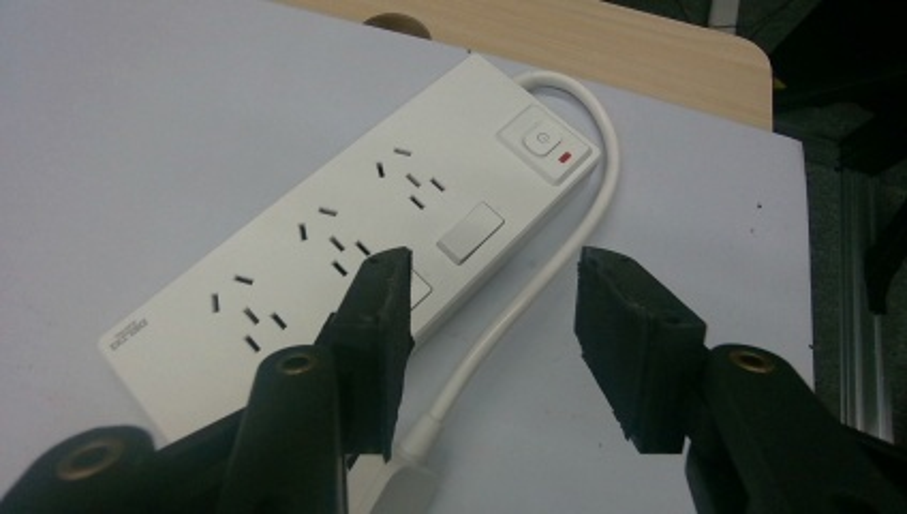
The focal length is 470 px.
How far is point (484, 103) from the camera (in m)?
0.225
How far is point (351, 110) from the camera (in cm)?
25.0
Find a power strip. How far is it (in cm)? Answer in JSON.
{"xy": [446, 185], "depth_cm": 20.7}
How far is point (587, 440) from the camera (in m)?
0.195
